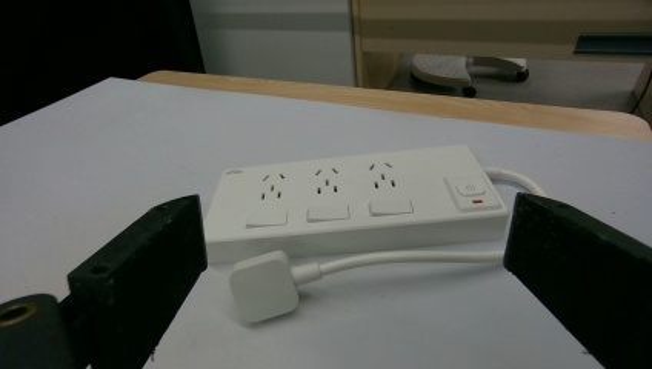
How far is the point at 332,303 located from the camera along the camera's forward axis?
208mm

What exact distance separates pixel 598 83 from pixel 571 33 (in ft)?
2.44

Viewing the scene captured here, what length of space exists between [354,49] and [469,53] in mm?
474

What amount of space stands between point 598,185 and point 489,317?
16.0 cm

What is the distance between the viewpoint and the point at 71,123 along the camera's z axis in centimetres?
48.3

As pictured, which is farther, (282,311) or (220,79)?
(220,79)

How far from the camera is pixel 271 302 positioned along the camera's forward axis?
0.20 m

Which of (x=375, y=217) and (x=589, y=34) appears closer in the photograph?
(x=375, y=217)

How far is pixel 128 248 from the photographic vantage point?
0.07 m

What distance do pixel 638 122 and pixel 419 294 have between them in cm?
34.2

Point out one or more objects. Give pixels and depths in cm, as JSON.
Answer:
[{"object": "plug", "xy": [263, 286], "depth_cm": 19.4}, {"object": "white power strip", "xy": [357, 199], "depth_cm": 24.5}]

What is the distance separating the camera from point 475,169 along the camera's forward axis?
0.26 metres

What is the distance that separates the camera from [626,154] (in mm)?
286

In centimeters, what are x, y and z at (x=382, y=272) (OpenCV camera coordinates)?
(3.8, 5.9, 22.2)

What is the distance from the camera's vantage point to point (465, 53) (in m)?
1.33

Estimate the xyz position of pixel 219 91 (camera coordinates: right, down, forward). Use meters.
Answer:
(-0.162, -0.141, 0.509)

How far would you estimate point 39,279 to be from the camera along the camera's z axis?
252 mm

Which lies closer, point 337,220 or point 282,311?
point 282,311
